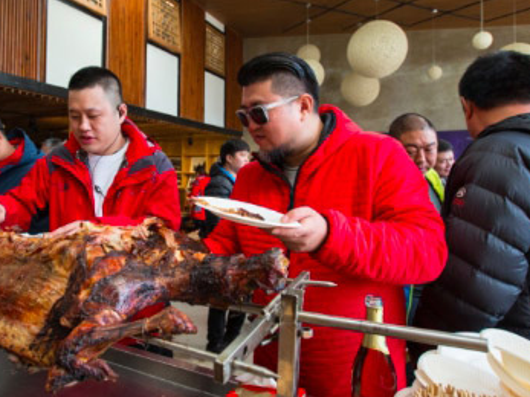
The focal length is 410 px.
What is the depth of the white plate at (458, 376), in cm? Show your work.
Endpoints: (416, 371), (499, 383)
True size ≈ 18.9 cm
Size in pixels = sqrt((499 - 416)^2 + (383 - 371)^2) = 84 px
Distance from the camera = focal length * true size / size in pixels = 410 * 18.9 / 84 = 92.2 cm
